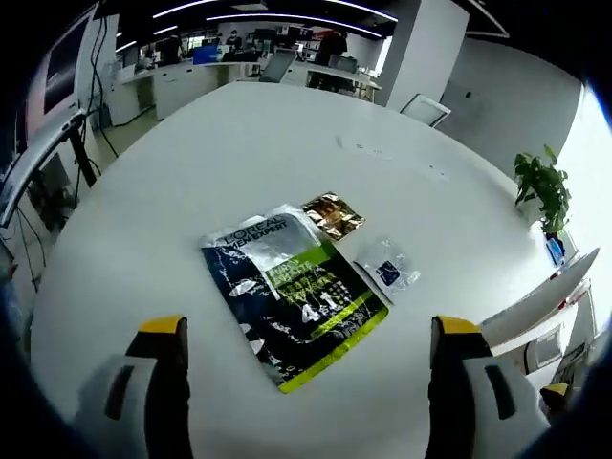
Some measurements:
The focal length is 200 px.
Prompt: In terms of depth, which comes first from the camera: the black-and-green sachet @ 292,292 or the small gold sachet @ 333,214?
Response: The black-and-green sachet

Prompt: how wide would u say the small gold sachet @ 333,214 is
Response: 61 mm

